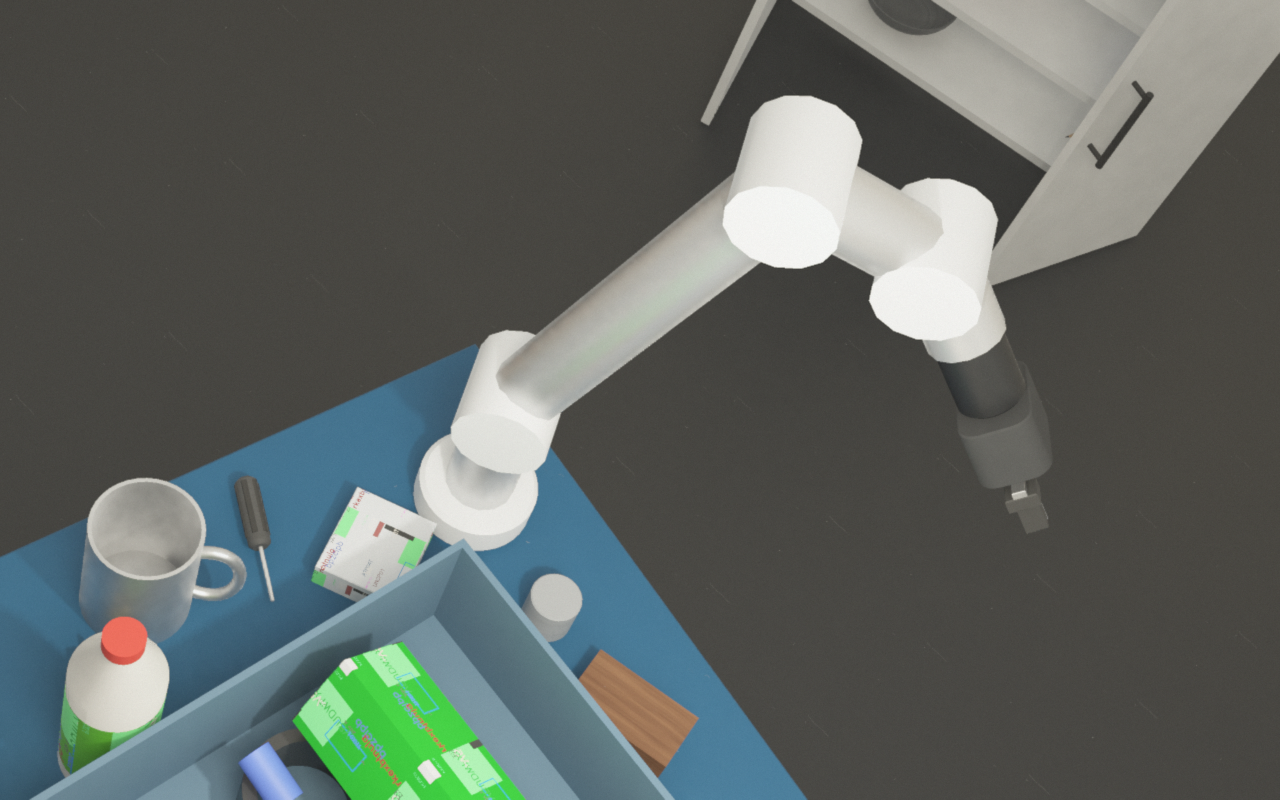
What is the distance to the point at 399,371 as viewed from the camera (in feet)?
9.032

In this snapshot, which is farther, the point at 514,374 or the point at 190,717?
the point at 514,374

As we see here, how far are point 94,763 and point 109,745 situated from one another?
0.036m

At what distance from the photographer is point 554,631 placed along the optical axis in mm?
1707

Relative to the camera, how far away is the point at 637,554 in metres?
2.703

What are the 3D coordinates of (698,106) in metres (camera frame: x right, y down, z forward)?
(0.088, -0.443, 3.155)

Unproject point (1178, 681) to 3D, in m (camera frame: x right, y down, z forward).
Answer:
(0.729, 0.381, 2.830)

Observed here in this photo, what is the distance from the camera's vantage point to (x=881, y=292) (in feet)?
4.728

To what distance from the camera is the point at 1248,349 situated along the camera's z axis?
319.8 centimetres

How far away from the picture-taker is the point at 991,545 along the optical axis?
2866 mm

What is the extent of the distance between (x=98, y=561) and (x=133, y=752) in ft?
0.498

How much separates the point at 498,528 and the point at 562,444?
1034 mm

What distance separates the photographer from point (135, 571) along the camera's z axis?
1.652m

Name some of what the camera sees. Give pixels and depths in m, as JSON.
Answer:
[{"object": "mug", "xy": [148, 546], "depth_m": 1.657}, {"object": "screwdriver", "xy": [254, 520], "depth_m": 1.687}]

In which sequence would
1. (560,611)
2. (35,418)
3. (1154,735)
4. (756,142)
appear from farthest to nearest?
1. (1154,735)
2. (35,418)
3. (560,611)
4. (756,142)

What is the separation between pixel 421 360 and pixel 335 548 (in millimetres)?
1101

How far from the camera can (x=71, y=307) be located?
2668mm

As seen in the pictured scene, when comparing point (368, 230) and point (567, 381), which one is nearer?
point (567, 381)
